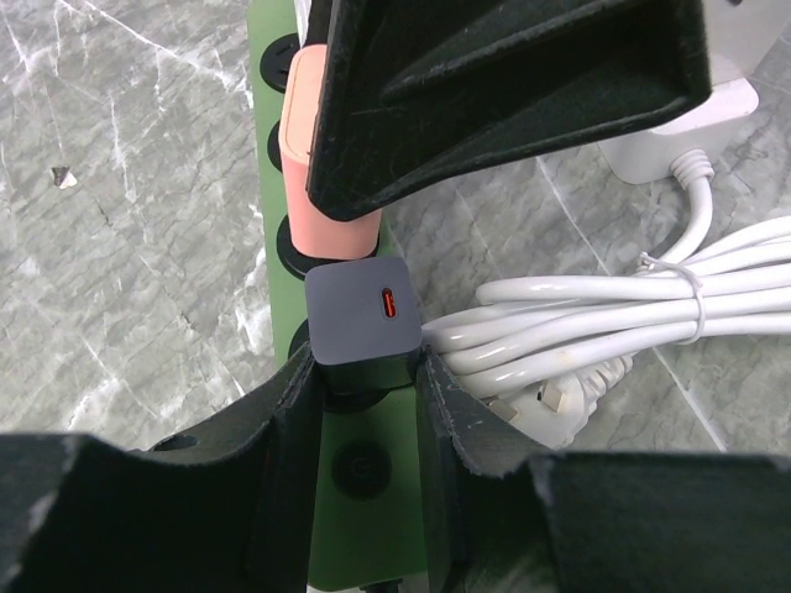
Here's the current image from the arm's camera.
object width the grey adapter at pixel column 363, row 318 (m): 0.028
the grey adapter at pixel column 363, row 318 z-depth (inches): 4.9
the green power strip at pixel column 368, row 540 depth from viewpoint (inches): 5.4
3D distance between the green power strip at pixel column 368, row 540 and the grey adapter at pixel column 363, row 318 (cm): 6.5
